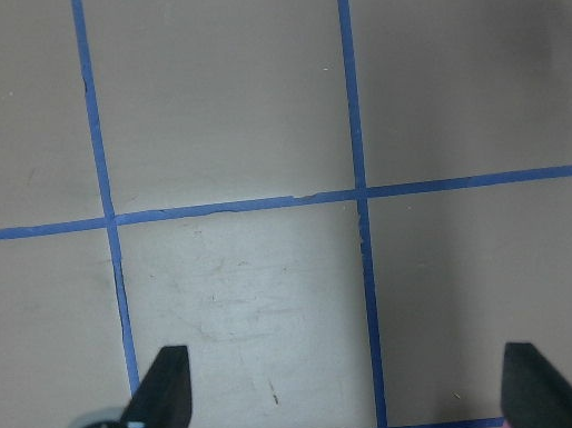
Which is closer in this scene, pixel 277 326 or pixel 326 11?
pixel 326 11

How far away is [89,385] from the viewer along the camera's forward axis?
0.525 meters

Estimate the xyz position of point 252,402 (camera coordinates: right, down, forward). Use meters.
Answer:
(-0.034, 0.188, 0.515)

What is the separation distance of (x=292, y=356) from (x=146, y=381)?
0.399 m

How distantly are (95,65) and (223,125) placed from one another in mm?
129

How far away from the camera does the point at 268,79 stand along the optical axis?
0.480 m

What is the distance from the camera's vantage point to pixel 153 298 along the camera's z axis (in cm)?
51.0

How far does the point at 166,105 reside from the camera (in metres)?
0.489

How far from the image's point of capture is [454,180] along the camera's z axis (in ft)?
1.566

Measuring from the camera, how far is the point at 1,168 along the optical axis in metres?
0.507

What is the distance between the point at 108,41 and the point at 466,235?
1.234ft

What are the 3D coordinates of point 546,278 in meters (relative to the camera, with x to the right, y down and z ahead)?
(0.247, 0.061, 0.481)

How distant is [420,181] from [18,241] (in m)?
0.389

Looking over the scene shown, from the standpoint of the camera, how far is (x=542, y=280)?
1.579 ft

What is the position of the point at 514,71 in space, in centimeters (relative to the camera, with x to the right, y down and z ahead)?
(20.6, -12.8, 46.3)

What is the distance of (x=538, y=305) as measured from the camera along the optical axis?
1.587 feet

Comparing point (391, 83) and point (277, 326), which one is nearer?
point (391, 83)

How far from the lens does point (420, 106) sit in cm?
47.3

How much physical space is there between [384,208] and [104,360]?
314 mm

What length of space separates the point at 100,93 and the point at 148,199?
106 mm
